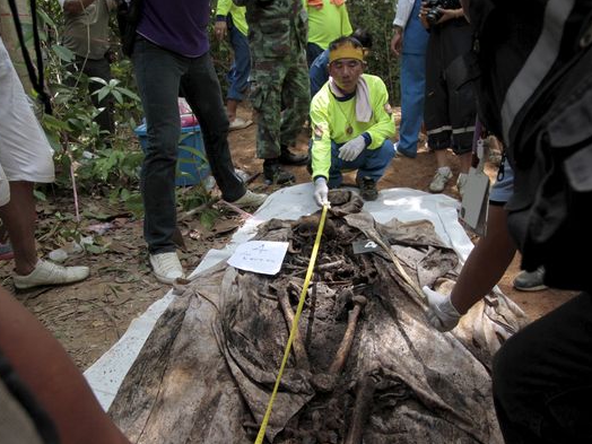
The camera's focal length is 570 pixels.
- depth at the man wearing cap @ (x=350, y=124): 3.02 metres.
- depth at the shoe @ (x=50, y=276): 2.31 metres.
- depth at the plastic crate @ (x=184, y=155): 3.04 metres.
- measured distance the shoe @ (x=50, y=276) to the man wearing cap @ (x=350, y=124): 1.65 metres.
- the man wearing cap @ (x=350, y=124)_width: 0.44 metres.
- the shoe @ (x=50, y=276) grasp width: 0.10 metres.
